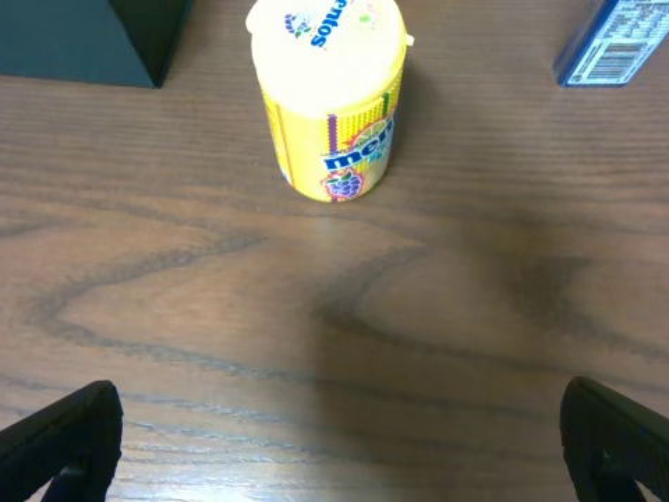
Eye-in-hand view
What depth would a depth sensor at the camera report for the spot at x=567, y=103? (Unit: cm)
25.0
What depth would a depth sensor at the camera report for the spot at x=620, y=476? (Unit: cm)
7.6
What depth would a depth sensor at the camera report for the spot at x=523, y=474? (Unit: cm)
18.3
